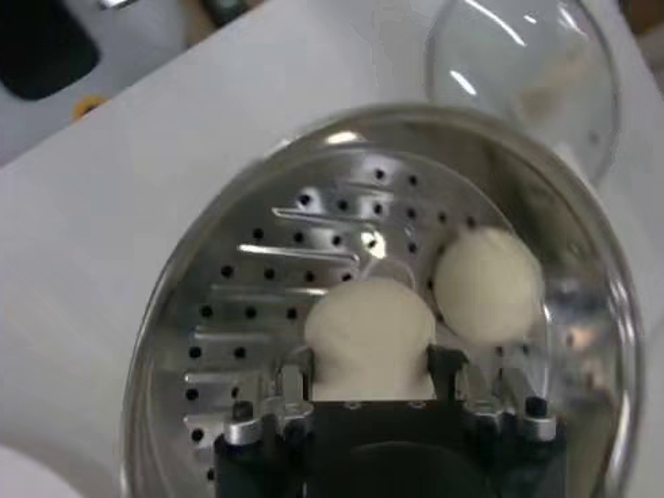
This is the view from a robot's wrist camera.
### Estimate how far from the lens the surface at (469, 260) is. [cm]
28.2 cm.

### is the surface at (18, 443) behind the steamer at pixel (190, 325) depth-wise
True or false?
True.

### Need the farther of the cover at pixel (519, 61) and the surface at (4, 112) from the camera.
The surface at (4, 112).

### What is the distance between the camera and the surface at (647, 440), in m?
0.475 m.

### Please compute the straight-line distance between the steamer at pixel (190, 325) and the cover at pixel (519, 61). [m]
0.485 m.

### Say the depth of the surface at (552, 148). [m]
0.530 m.

